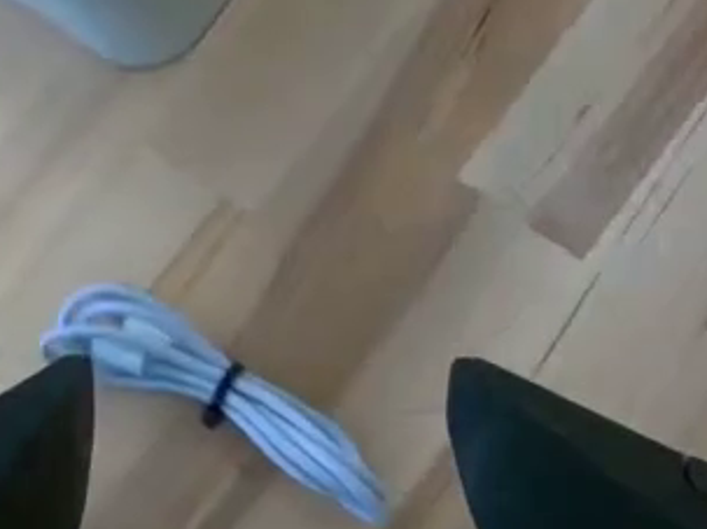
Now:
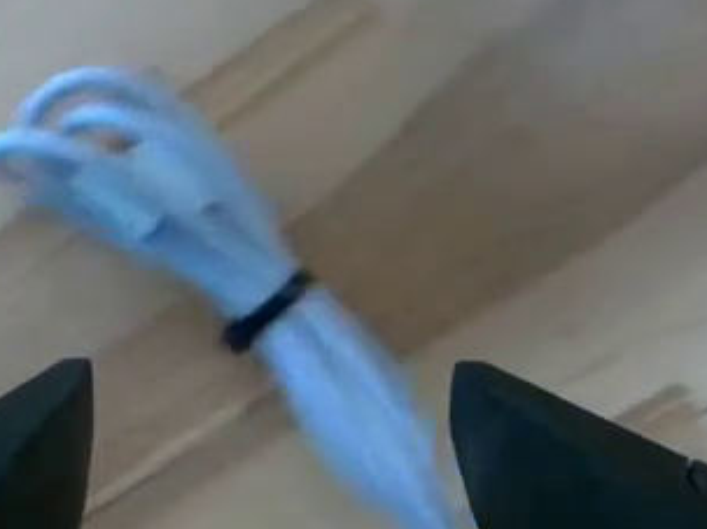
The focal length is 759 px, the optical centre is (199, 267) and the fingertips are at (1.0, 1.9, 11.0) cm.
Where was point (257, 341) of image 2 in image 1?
[222, 415]
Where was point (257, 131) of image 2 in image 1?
[196, 300]
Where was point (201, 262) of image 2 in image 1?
[175, 377]
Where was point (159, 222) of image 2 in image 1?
[144, 358]
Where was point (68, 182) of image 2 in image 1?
[90, 351]
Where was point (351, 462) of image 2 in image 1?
[314, 482]
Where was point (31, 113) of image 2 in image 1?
[63, 318]
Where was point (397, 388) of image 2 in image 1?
[326, 427]
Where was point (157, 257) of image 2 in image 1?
[152, 384]
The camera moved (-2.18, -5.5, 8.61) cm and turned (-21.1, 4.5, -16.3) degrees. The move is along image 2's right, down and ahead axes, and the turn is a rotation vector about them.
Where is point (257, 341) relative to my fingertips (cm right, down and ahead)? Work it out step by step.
Same point in image 1: (222, 415)
Lens distortion: small
With the camera's turn undone = (222, 415) rotated by (21.1, -4.5, 16.3) degrees = (160, 128)
Disparity in y = 128 - 341 = -213 px
Pixels from centre = 128 - 267 = -139 px
Depth = (focal length * move down - pixels from centre * move ahead) / disparity = (759 * (-5.5) - (-139) * 8.61) / (-213) = (-4174.5 - (-1196.79)) / (-213) = -2977.71 / (-213) = 14.0 cm
Right of the camera = (x - centre x) * depth / focal length = (257 - 199) * 14.0 / 759 = 1.1 cm
Down from the camera = (y - centre y) * depth / focal length = (341 - 267) * 14.0 / 759 = 1.4 cm
From the fingertips = (right, down, depth) - fingertips = (1.1, 1.4, 14.0) - (1.0, 1.9, 11.0) = (0.1, -0.5, 3.0) cm
If I closed now, would that point be between the fingertips? no
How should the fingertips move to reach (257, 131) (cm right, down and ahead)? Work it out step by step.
Same point in image 1: (196, 300)
Lens distortion: small
With the camera's turn undone = (196, 300) rotated by (21.1, -4.5, 16.3) degrees = (166, 4)
Disparity in y = 4 - 131 = -127 px
Pixels from centre = 4 - 267 = -263 px
Depth = (focal length * move down - pixels from centre * move ahead) / disparity = (759 * (-5.5) - (-263) * 8.61) / (-127) = (-4174.5 - (-2264.43)) / (-127) = -1910.07 / (-127) = 15.0 cm
Right of the camera = (x - centre x) * depth / focal length = (257 - 199) * 15.0 / 759 = 1.1 cm
Down from the camera = (y - centre y) * depth / focal length = (131 - 267) * 15.0 / 759 = -2.7 cm
From the fingertips = (right, down, depth) - fingertips = (1.1, -2.7, 15.0) - (1.0, 1.9, 11.0) = (0.1, -4.6, 4.0) cm
If I closed now, would that point be between the fingertips? no
